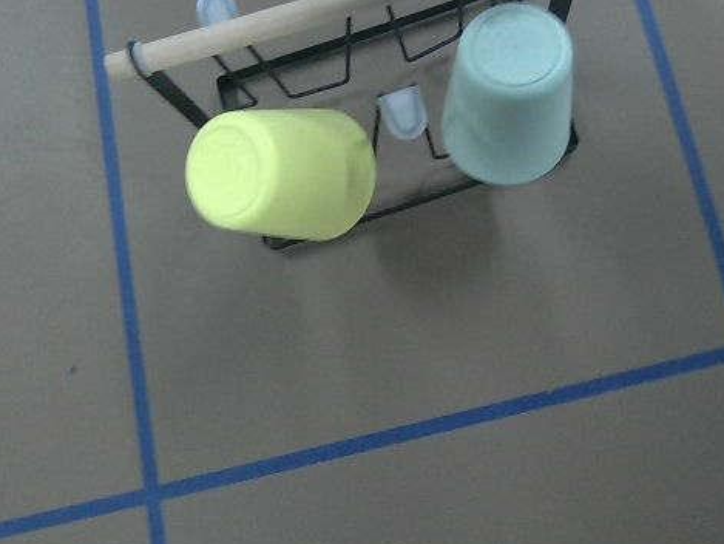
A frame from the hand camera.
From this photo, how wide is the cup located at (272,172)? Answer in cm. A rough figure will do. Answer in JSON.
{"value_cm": 7}
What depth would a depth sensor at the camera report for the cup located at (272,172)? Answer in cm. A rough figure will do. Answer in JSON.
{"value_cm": 35}
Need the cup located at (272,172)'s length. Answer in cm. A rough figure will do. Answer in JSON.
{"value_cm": 10}
